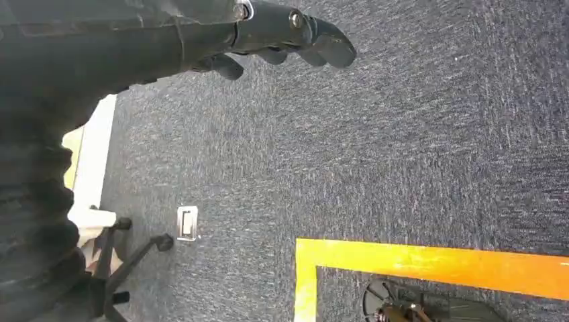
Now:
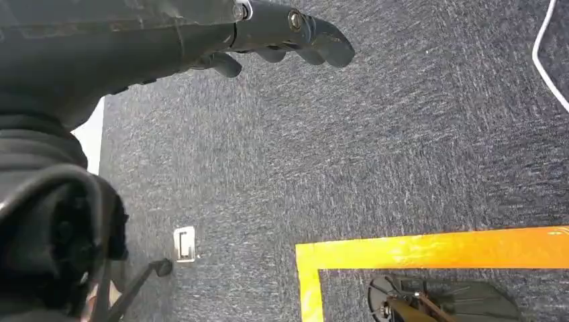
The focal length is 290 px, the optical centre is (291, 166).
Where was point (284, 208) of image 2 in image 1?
[289, 201]
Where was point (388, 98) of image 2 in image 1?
[409, 103]
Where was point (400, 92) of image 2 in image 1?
[422, 97]
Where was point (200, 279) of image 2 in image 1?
[199, 259]
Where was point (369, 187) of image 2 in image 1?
[377, 191]
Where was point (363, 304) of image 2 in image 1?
[357, 306]
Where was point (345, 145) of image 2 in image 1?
[358, 146]
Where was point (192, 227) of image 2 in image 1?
[195, 207]
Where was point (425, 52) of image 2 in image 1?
[454, 59]
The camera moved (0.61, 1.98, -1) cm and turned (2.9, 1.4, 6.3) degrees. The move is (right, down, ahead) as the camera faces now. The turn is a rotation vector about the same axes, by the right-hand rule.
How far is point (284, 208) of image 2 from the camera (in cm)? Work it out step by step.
Match in image 1: (289, 201)
Lens distortion: small
Without the rotation = (289, 201) rotated by (-2.9, -1.4, -6.3) degrees = (287, 216)
Disparity in y = 216 − 208 = 8 px, too small to triangulate
Depth by eye ≈ 75.3 cm
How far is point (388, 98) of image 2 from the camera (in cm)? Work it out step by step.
Match in image 1: (409, 103)
Lens distortion: small
Without the rotation = (409, 103) rotated by (-2.9, -1.4, -6.3) degrees = (393, 107)
Disparity in y = 107 − 98 = 9 px, too small to triangulate
Depth by eye ≈ 60.7 cm
